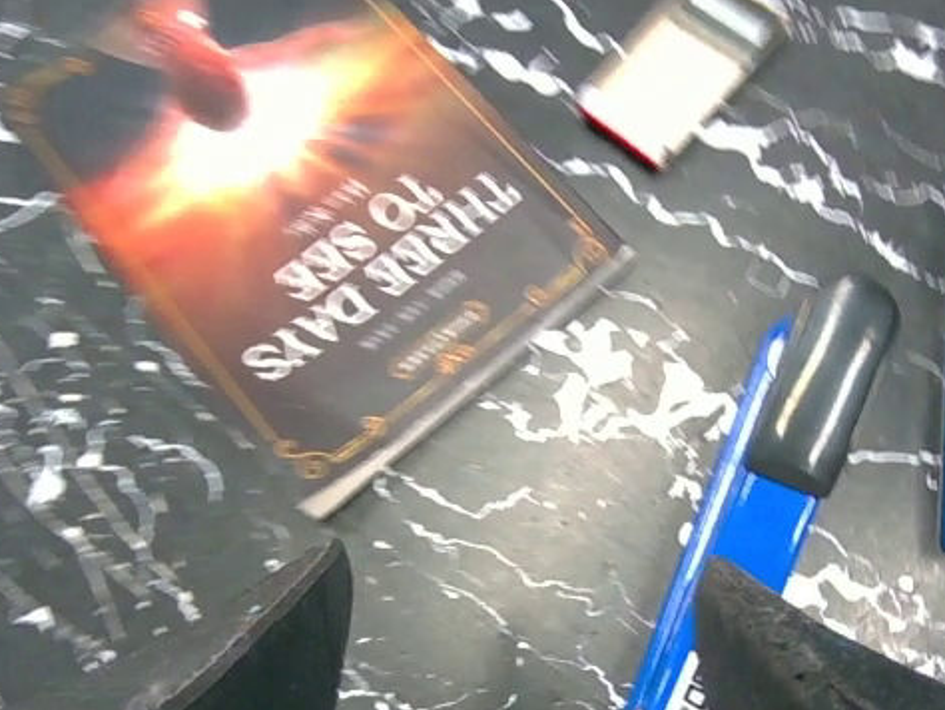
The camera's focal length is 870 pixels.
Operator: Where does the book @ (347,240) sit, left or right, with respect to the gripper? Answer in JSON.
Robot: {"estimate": "left"}
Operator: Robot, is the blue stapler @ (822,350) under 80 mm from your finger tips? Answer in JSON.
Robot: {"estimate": false}
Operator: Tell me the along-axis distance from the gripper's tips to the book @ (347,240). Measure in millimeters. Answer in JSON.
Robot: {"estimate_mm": 178}
